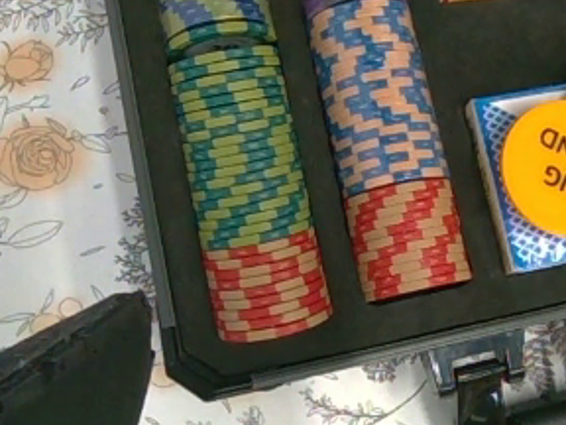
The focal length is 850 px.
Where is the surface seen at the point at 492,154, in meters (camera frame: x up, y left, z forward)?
(0.021, -0.075, 0.296)

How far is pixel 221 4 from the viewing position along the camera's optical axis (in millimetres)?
296

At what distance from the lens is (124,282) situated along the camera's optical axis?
343 millimetres

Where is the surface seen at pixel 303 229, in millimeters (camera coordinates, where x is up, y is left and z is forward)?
(-6, -8, 289)

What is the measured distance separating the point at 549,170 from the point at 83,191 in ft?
0.60

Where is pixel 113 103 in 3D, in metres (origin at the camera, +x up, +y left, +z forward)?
(0.044, 0.067, 0.356)

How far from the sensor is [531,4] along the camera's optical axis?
319 mm

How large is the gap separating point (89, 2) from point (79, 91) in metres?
0.04

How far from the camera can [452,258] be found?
0.28 metres

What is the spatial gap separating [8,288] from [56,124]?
67 mm

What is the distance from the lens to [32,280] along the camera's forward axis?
341 millimetres

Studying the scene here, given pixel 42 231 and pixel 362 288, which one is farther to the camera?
pixel 42 231

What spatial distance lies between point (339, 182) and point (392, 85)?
39 millimetres

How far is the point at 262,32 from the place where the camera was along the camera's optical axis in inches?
11.79

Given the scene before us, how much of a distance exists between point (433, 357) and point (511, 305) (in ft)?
0.11

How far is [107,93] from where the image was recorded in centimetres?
35.7

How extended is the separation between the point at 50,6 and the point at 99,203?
0.09 m

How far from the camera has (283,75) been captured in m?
0.31

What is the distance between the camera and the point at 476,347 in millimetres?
299
